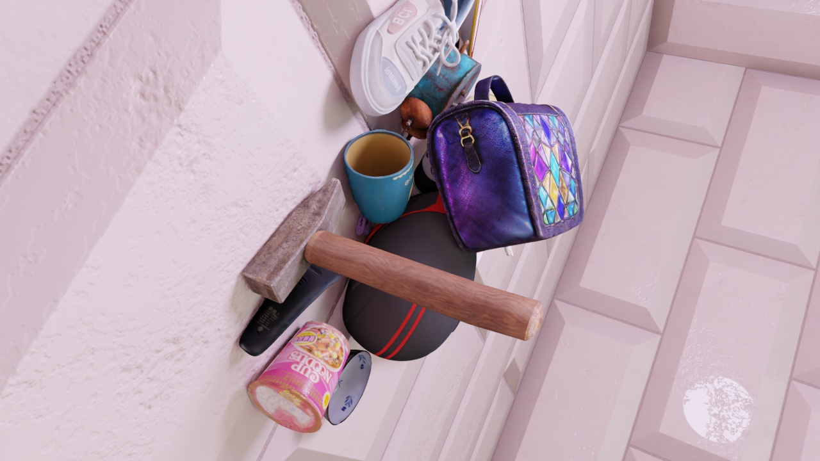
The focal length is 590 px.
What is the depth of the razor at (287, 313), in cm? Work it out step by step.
Edges: (241, 348), (323, 268)
Physical size parallel to the image plane ~ 13.3 cm
Apparent size = sqrt((323 - 241)**2 + (348 - 268)**2) = 115 px
Distance from the camera = focal length * physical size / apparent size = 590 * 13.3 / 115 = 68.2 cm
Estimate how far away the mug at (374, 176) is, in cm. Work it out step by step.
Edges: (378, 129), (378, 223)
Physical size parallel to the image plane ~ 12.2 cm
Apparent size = 223 - 129 = 94 px
Distance from the camera = focal length * physical size / apparent size = 590 * 12.2 / 94 = 76.6 cm
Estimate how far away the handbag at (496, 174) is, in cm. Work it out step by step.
Edges: (497, 75), (497, 248)
Physical size parallel to the image plane ~ 22.8 cm
Apparent size = 248 - 75 = 173 px
Distance from the camera = focal length * physical size / apparent size = 590 * 22.8 / 173 = 77.8 cm
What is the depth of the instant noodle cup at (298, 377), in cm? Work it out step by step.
Edges: (344, 336), (270, 419)
Physical size parallel to the image plane ~ 13.7 cm
Apparent size = sqrt((344 - 270)**2 + (419 - 336)**2) = 111 px
Distance from the camera = focal length * physical size / apparent size = 590 * 13.7 / 111 = 72.8 cm
